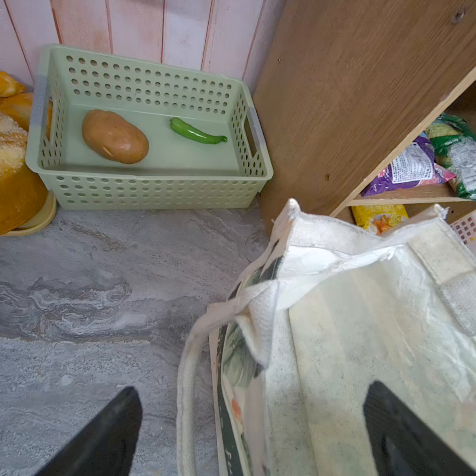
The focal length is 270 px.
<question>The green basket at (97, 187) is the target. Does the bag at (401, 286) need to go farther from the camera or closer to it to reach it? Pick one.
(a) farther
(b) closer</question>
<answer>a</answer>
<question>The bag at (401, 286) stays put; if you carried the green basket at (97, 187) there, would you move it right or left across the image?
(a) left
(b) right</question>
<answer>b</answer>
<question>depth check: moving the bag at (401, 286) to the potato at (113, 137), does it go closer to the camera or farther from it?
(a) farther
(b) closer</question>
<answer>a</answer>
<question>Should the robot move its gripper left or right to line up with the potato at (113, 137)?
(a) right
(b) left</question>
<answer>b</answer>
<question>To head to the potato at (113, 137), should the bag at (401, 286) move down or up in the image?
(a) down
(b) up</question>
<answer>b</answer>
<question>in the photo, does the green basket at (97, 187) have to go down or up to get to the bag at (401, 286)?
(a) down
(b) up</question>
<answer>a</answer>
